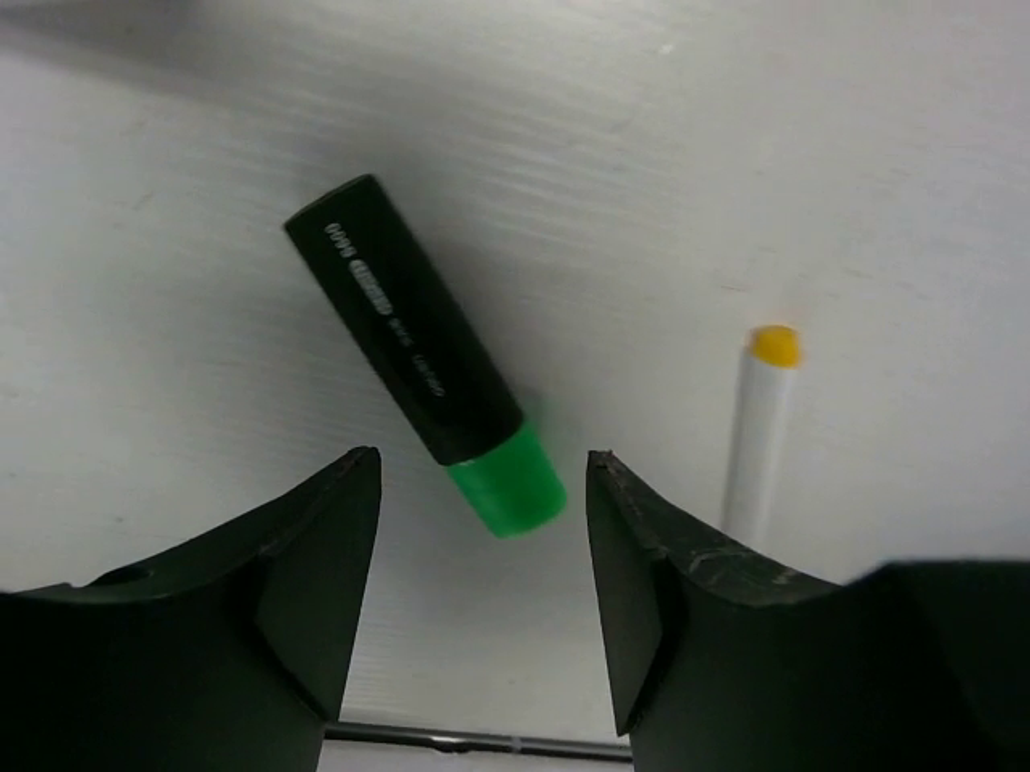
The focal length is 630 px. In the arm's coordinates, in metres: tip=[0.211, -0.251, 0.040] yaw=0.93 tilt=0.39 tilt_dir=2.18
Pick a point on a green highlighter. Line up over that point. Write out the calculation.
Green highlighter: pixel (370, 266)
Where the gripper would land: (475, 430)
Offset right in the picture ~ -0.022 m
Offset up in the picture ~ 0.042 m
Picture right, in the arm's axes = (cos(yaw), sin(yaw)) = (cos(0.93), sin(0.93)) = (0.598, 0.802)
Picture up, in the arm's axes = (-sin(yaw), cos(yaw)) = (-0.802, 0.598)
Move = offset right * picture right + offset up * picture up = -0.022 * (0.598, 0.802) + 0.042 * (-0.802, 0.598) = (-0.047, 0.007) m
New position = tip + move = (0.211, -0.251) + (-0.047, 0.007) = (0.164, -0.244) m
Length of the move = sqrt((-0.047)**2 + 0.007**2) = 0.048 m
Already lined up (within 0.02 m)? 0.048 >= 0.02, so no
